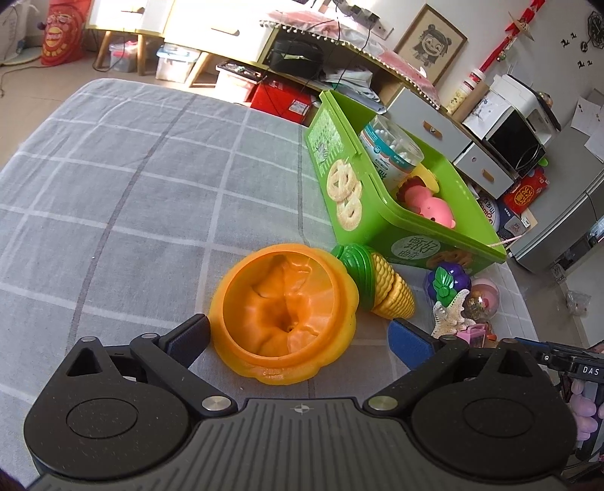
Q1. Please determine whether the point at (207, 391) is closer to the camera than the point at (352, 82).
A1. Yes

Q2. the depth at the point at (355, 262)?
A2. 19.1 centimetres

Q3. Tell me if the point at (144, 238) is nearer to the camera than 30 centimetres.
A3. Yes

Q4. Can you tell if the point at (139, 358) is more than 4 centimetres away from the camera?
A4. Yes

